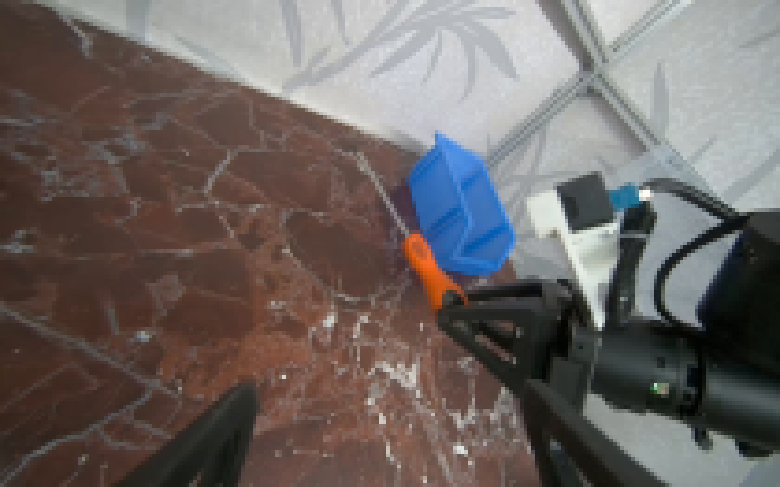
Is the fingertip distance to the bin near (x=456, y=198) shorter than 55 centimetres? Yep.
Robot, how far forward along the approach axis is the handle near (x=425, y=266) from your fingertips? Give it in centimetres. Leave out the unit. 14.6
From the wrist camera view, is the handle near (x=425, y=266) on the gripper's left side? Nope.
